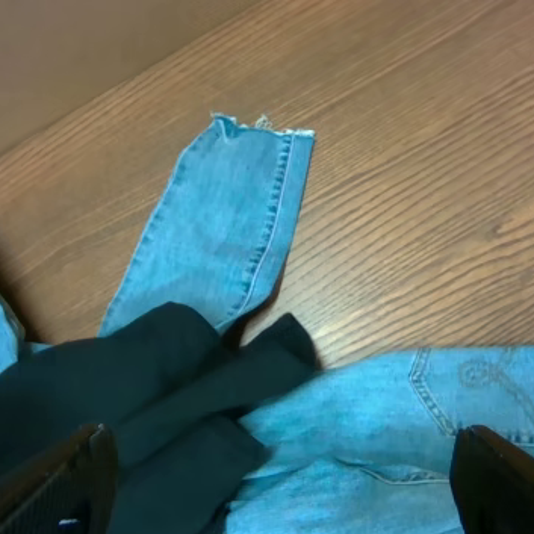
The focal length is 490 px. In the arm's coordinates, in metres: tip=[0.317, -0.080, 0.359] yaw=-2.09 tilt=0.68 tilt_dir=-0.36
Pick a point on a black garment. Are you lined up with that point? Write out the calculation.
Black garment: at (152, 380)
Spot straight below the gripper: (336, 406)
Gap right in the picture ≈ -0.152 m
Gap up in the picture ≈ 0.019 m
Picture right, in the arm's axes = (cos(yaw), sin(yaw)) = (cos(-2.09), sin(-2.09)) = (-0.496, -0.868)
Picture up, in the arm's axes = (-sin(yaw), cos(yaw)) = (0.868, -0.496)
Move = gap right · picture right + gap up · picture up = -0.152 · (-0.496, -0.868) + 0.019 · (0.868, -0.496) = (0.092, 0.123) m
Goal = tip + move = (0.317, -0.080) + (0.092, 0.123) = (0.409, 0.043) m
Distance to move = √(0.092² + 0.123²) = 0.154 m
Lined up (within 0.02 m)? 0.154 ≥ 0.02, so no
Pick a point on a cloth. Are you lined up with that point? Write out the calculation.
Cloth: at (215, 241)
Spot straight below the gripper: (336, 406)
Gap right in the picture ≈ -0.122 m
Gap up in the picture ≈ 0.162 m
Picture right, in the arm's axes = (cos(yaw), sin(yaw)) = (cos(-2.09), sin(-2.09)) = (-0.496, -0.868)
Picture up, in the arm's axes = (-sin(yaw), cos(yaw)) = (0.868, -0.496)
Move = gap right · picture right + gap up · picture up = -0.122 · (-0.496, -0.868) + 0.162 · (0.868, -0.496) = (0.201, 0.026) m
Goal = tip + move = (0.317, -0.080) + (0.201, 0.026) = (0.518, -0.054) m
Distance to move = √(0.201² + 0.026²) = 0.203 m
Lined up (within 0.02 m)? 0.203 ≥ 0.02, so no
